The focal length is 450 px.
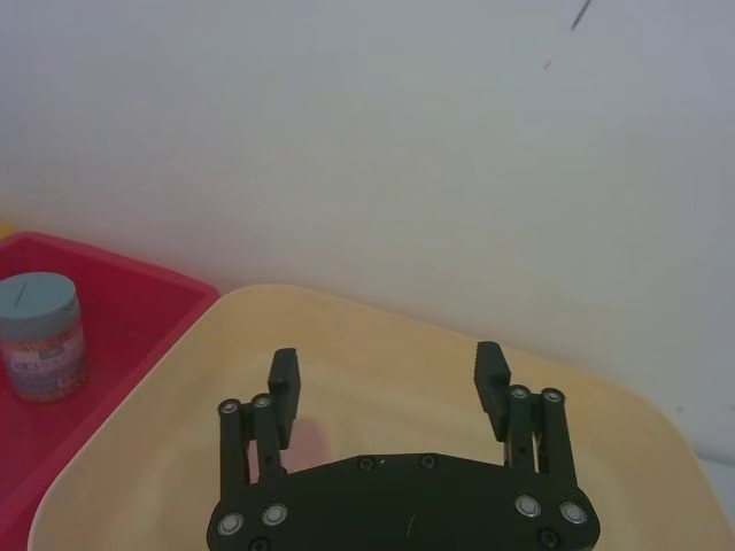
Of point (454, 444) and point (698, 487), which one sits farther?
point (454, 444)

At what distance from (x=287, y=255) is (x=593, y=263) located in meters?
0.24

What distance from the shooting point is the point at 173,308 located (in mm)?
352

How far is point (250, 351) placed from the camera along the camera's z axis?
1.225 ft

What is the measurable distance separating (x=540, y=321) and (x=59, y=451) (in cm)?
32.6

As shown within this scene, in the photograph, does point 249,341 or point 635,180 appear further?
point 249,341

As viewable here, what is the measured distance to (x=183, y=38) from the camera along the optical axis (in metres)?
0.30

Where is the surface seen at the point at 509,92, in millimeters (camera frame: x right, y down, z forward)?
(88, -116, 283)

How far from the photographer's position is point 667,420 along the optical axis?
0.33m

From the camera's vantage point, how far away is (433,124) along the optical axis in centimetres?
29.9

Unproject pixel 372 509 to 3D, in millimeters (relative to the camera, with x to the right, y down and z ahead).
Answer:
(1, 53, 102)

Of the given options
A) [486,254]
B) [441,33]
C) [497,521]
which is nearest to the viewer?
[497,521]

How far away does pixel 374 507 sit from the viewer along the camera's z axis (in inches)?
4.03

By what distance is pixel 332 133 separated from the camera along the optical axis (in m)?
0.32

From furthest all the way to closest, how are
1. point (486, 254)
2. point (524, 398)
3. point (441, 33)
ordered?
point (486, 254) → point (441, 33) → point (524, 398)

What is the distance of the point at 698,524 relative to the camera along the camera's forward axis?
0.28 meters

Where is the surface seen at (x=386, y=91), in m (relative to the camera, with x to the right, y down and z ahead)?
(0.011, -0.119, 0.292)

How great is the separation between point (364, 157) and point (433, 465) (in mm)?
245

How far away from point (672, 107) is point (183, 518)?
39.1 centimetres

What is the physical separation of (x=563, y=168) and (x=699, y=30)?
0.332ft

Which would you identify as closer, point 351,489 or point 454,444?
point 351,489

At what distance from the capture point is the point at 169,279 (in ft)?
1.13

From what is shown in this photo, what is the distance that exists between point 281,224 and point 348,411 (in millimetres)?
160
